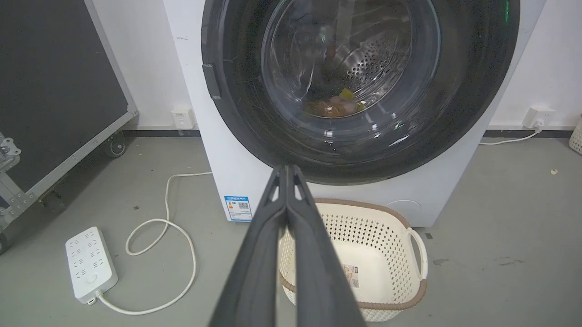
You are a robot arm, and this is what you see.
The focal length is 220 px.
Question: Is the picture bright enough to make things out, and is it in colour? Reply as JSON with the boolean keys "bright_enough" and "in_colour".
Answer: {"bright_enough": true, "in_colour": true}

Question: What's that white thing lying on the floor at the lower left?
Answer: A power strip

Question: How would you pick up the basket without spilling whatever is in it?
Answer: Grip the rim or handles, keep it level

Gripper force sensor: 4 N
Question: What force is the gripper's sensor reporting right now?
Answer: The gripper's force sensor reads 4 N.

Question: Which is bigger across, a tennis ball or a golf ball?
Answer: A tennis ball

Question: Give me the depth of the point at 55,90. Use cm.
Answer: 71.7

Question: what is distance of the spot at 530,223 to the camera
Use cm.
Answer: 66.5

